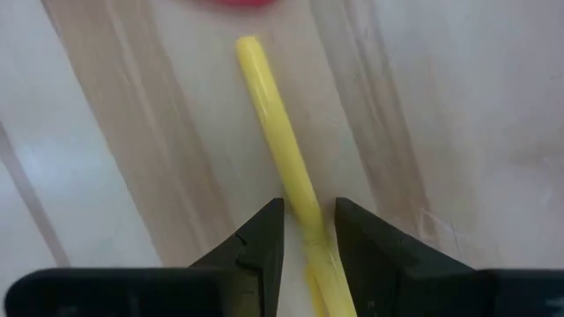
1. If pixels are streamed from the bottom row upward, does the yellow pencil at column 274, row 115 arrive before the stretch at column 304, row 211?
No
2. If the photo is revealed on screen with an upward wipe, which of the stretch at column 304, row 211 or the yellow pencil at column 274, row 115 shows up first?
The stretch
